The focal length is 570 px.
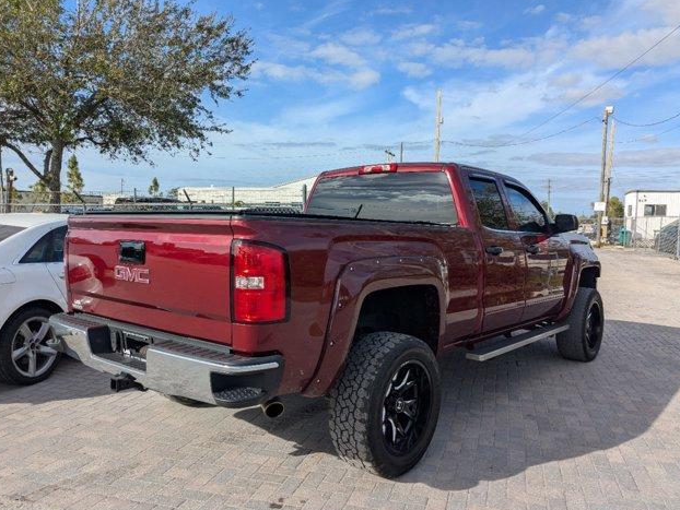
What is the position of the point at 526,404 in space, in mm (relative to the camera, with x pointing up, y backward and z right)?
(-1265, -4838, 1574)

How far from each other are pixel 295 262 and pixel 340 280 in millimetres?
336

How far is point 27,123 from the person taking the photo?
17.4m

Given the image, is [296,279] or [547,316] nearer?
[296,279]

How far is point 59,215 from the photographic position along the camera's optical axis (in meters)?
5.84

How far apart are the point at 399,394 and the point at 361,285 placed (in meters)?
0.81

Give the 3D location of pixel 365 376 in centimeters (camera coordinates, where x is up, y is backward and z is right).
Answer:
(-68, -321, 14)

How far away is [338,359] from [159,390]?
0.96 meters

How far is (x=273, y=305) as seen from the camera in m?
2.75

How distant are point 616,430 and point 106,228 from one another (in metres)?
3.87

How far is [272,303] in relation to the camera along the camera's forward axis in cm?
274

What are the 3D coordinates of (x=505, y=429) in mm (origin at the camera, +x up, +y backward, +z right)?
(-1301, -4259, 1232)

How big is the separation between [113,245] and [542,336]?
3.78 meters

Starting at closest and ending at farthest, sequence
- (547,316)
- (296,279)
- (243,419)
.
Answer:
(296,279), (243,419), (547,316)

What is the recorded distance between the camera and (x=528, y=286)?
5054 mm

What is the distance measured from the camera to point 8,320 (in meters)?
4.76

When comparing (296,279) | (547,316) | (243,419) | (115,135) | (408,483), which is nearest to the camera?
(296,279)

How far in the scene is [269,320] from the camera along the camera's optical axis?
2745 mm

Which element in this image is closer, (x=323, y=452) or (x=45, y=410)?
(x=323, y=452)

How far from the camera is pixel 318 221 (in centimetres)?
302

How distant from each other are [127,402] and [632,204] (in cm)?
5126

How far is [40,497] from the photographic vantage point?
10.4 ft
